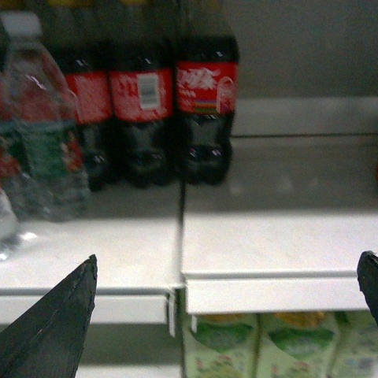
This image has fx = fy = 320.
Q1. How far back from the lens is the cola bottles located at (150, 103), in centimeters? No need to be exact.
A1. Looks like 39 centimeters.

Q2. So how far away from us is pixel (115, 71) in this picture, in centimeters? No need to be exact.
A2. Depth: 38 centimeters.

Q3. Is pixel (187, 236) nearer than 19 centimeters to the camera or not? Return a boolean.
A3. false

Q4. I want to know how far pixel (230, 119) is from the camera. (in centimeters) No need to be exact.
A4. Looks like 42 centimeters.

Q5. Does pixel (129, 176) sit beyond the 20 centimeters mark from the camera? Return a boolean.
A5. true

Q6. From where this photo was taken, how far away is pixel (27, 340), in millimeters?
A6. I'd estimate 66 millimeters.

